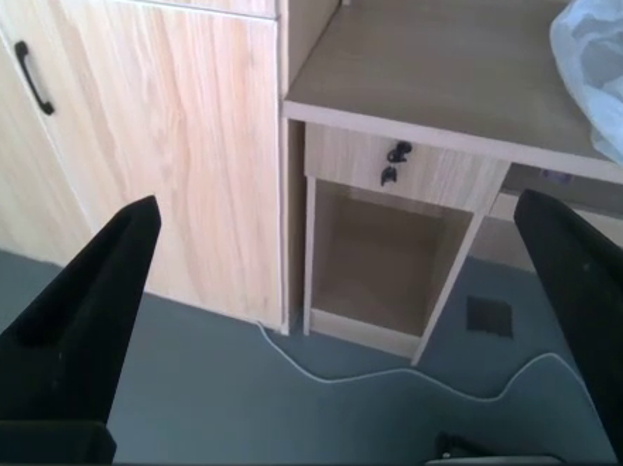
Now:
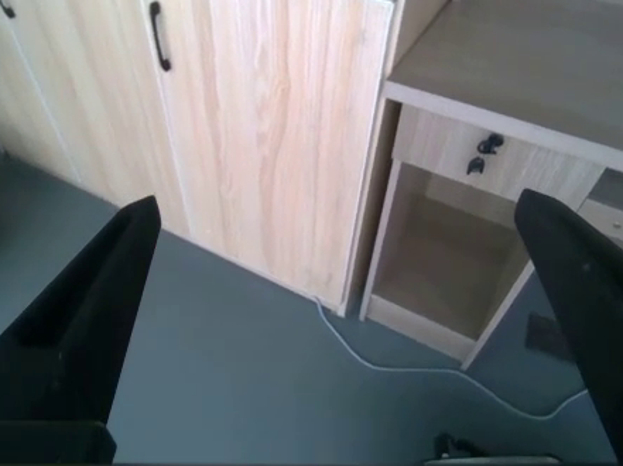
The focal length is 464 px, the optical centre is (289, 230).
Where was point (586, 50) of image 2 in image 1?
[477, 43]
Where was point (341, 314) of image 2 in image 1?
[284, 332]
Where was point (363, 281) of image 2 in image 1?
[301, 298]
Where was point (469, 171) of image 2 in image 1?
[383, 181]
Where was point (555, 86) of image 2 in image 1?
[453, 85]
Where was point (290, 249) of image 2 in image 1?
[220, 278]
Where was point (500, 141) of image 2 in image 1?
[409, 149]
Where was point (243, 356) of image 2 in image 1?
[190, 397]
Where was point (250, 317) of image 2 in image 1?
[191, 352]
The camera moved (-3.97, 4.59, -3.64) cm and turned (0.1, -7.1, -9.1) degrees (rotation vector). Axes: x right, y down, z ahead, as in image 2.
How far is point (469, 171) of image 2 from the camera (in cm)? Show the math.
In image 1: (383, 181)
Lens distortion: small
Corrected for the turn = (383, 181) rotated by (-0.1, 7.1, 9.1) degrees = (451, 201)
Parallax in y = 201 - 171 = 30 px
Pixels from centre = 201 - 230 = -29 px
Depth = (focal length * move down - pixels from centre * move ahead) / parallax = (464 * 4.59 - (-29) * (-3.64)) / 30 = (2129.76 - 105.56) / 30 = 2024.2 / 30 = 67.5 cm
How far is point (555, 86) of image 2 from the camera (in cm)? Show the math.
In image 1: (453, 85)
Lens distortion: small
Corrected for the turn = (453, 85) rotated by (-0.1, 7.1, 9.1) degrees = (543, 112)
Parallax in y = 112 - 86 = 26 px
Pixels from centre = 112 - 230 = -118 px
Depth = (focal length * move down - pixels from centre * move ahead) / parallax = (464 * 4.59 - (-118) * (-3.64)) / 26 = (2129.76 - 429.52) / 26 = 1700.24 / 26 = 65.4 cm
